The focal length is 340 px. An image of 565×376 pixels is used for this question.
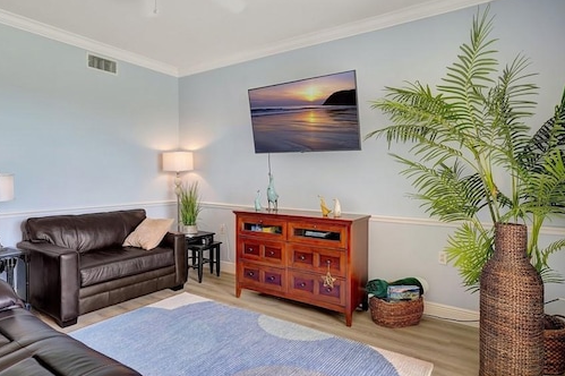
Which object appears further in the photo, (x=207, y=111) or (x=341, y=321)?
(x=207, y=111)

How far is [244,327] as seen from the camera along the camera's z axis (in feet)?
9.19

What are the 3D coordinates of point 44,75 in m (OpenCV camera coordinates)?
(-2.48, -1.17, 3.45)

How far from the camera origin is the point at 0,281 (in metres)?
1.97

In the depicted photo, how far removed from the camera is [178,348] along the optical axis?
2.45 metres

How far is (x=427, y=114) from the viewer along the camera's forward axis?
2195 mm

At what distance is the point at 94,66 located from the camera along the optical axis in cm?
388

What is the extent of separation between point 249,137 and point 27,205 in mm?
2447

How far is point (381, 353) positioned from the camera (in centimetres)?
244

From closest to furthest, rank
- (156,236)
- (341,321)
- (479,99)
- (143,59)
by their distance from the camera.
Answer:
(479,99), (341,321), (156,236), (143,59)

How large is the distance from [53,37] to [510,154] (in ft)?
13.8

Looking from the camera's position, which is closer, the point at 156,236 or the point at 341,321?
the point at 341,321

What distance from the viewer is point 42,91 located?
11.3 ft

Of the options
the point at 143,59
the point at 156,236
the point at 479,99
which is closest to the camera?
the point at 479,99

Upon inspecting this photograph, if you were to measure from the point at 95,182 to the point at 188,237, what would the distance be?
1.26 meters

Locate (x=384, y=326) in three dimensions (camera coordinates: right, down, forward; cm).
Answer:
(83, 114, 291)

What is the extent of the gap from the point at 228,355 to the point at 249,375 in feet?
0.96

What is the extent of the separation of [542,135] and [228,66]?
3.36m

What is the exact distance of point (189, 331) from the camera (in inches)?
107

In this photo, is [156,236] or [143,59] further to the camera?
[143,59]

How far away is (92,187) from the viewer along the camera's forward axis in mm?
3906

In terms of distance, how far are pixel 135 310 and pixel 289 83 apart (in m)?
2.59

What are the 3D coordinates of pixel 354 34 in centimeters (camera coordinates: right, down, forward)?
(71, -152, 342)
